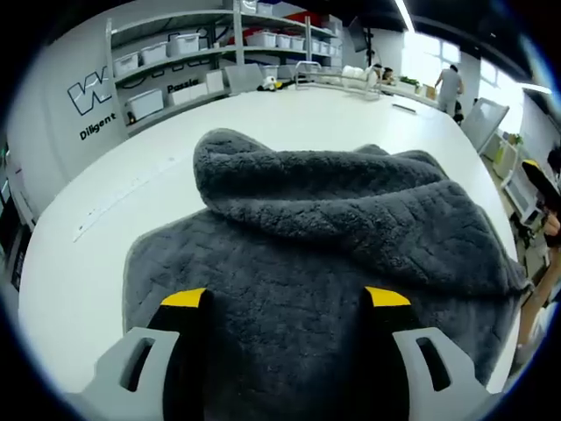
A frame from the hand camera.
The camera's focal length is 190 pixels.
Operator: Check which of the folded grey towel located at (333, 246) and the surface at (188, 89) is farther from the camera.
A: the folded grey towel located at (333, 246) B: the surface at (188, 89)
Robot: B
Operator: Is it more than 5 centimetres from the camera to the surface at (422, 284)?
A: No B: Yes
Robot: B
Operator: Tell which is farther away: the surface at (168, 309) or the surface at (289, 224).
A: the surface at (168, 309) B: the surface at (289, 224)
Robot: B
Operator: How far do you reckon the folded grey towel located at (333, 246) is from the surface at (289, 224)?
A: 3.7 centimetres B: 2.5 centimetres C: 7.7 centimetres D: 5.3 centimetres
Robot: A
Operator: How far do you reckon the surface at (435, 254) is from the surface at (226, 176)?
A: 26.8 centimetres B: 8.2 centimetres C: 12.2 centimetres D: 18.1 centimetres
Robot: D
